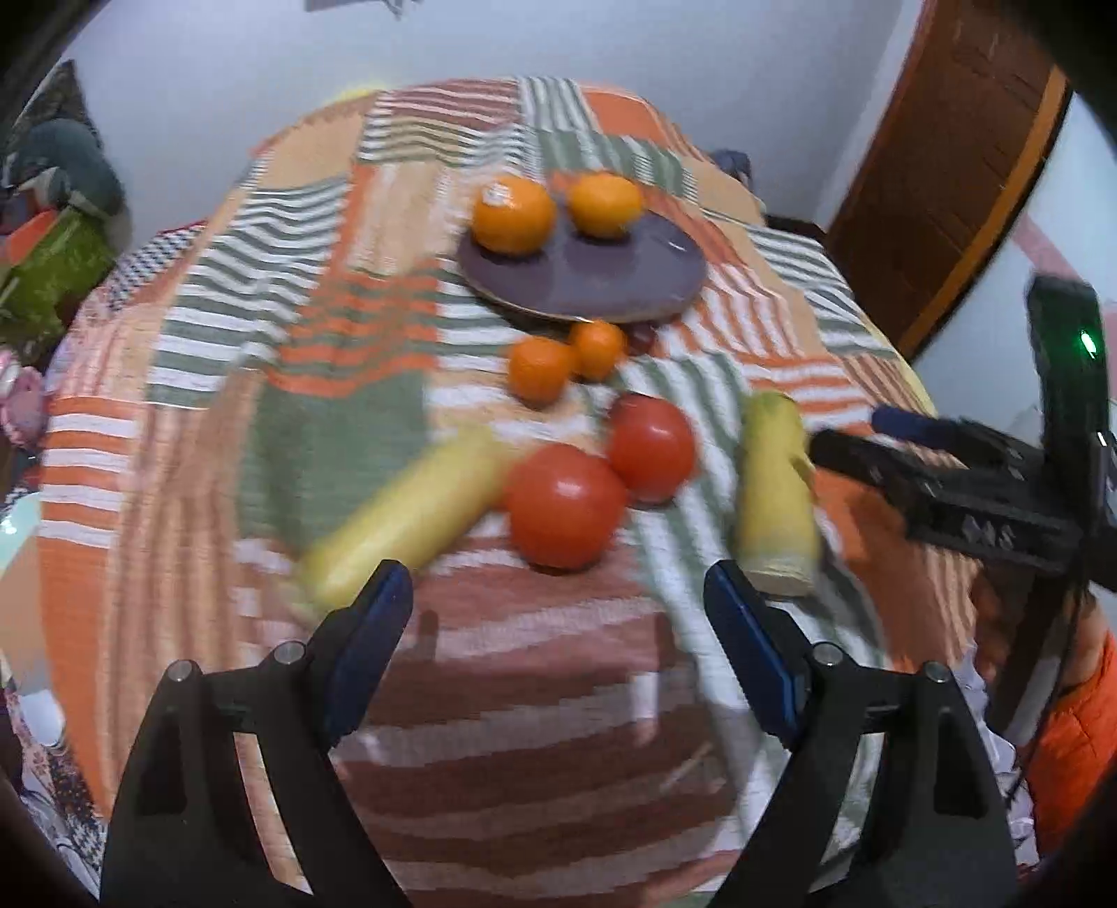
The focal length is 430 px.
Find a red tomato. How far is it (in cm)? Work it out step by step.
Location: (564, 499)
Endpoints: (538, 564), (584, 453)
Size in the image = √((584 − 538)² + (564 − 453)²) = 120 px
Physical size ≈ 4.7 cm
Distance = focal length × physical size / size in the image = 430 × 4.7 / 120 = 16.8 cm
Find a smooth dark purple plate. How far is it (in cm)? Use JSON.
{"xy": [649, 275], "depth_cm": 30.2}
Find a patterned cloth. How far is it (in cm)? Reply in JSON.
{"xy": [556, 739], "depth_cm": 13.1}
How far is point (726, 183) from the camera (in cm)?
48.7
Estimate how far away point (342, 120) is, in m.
0.355
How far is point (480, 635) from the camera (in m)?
0.154
